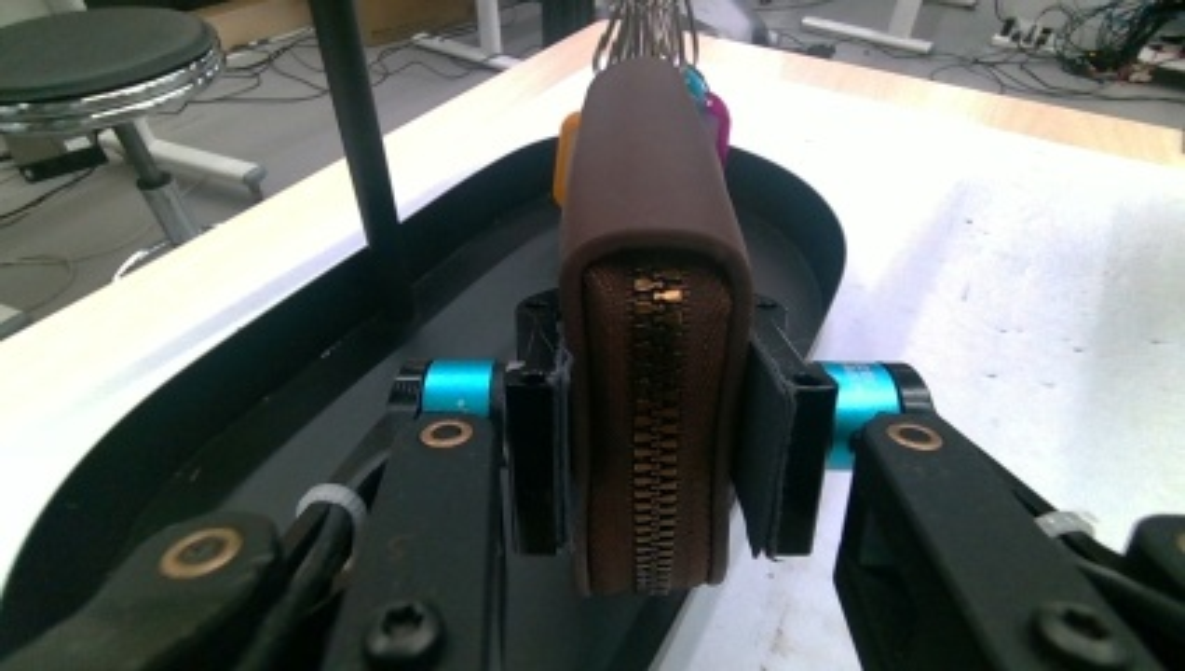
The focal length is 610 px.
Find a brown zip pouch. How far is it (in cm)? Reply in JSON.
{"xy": [655, 286], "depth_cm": 8.3}
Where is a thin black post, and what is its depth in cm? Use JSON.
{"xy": [333, 40], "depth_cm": 16.4}
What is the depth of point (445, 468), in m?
0.07
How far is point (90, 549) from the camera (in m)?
0.15
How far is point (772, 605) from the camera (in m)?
0.16
